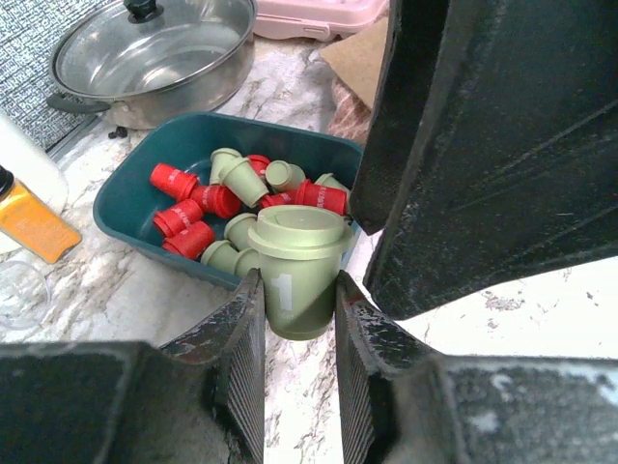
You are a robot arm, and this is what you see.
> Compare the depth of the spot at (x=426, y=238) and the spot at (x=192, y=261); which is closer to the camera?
The spot at (x=426, y=238).
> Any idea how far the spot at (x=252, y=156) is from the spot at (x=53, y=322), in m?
0.250 m.
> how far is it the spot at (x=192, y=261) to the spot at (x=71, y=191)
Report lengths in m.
0.266 m.
